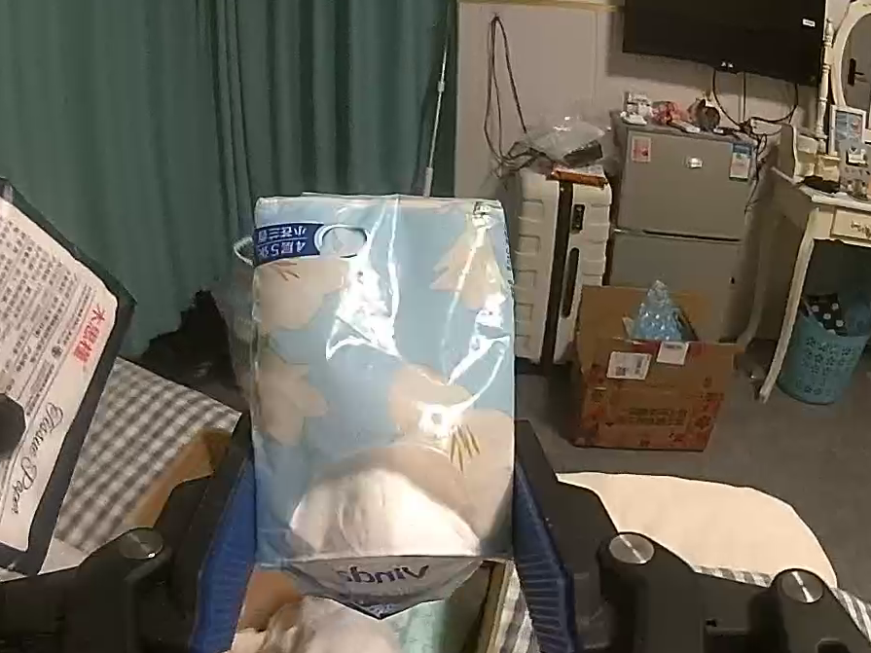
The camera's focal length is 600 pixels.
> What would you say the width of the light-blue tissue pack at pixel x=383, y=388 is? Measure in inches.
About 1.8 inches.
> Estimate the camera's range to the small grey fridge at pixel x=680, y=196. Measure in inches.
Its depth is about 61.3 inches.
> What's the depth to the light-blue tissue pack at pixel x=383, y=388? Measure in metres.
Somewhere near 0.102 metres.
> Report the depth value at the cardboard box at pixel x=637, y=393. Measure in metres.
Somewhere near 1.416 metres.
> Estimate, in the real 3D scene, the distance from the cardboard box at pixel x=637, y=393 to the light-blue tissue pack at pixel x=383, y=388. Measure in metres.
Around 1.491 metres, point to point.
